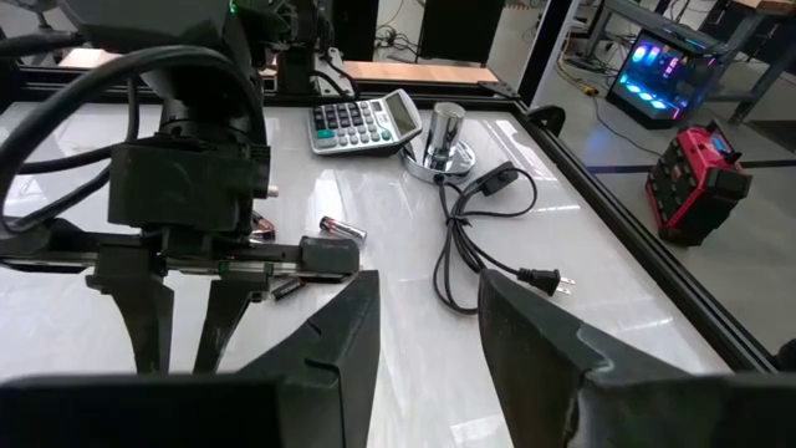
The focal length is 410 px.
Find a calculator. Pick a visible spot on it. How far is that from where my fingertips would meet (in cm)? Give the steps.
Where the fingertips would meet: pixel (435, 293), depth ~ 10.9 cm
Calculator: pixel (357, 128), depth ~ 53.7 cm
Forward = object depth - fingertip depth = 53.7 - 10.9 = 42.8 cm
Right of the fingertips ~ -6.2 cm
Down from the fingertips ~ -14.4 cm
Straight-line distance = sqrt(forward**2 + right**2 + down**2) = sqrt(42.8**2 + (-6.2)**2 + (-14.4)**2) = 45.6 cm
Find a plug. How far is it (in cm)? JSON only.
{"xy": [545, 280], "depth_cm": 38.3}
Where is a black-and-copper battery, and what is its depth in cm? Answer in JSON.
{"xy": [332, 225], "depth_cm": 41.3}
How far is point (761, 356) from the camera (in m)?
0.355
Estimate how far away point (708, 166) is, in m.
1.675
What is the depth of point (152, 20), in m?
0.149
